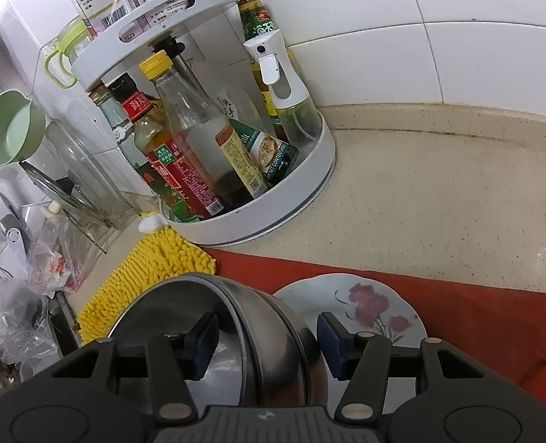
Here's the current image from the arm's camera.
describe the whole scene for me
This is a kitchen counter seen from a gripper camera, with the black jaws along the bottom edge. A shiny metal bowl sits in front of a plate on a red surface, with a fuzzy cloth to the left. Behind them a rack holds several bottles, and white tiles cover the wall.
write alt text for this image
A gripper camera view of a kitchen counter with a metal bowl, a plate and a rack of bottles against a tiled wall.
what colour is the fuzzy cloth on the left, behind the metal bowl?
The fuzzy cloth is yellow.
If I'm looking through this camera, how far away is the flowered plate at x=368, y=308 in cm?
23.7 cm
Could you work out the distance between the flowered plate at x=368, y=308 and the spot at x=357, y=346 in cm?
15.5 cm
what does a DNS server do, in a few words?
Translates domain names to IP addresses
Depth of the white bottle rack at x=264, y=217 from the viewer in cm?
38.5 cm
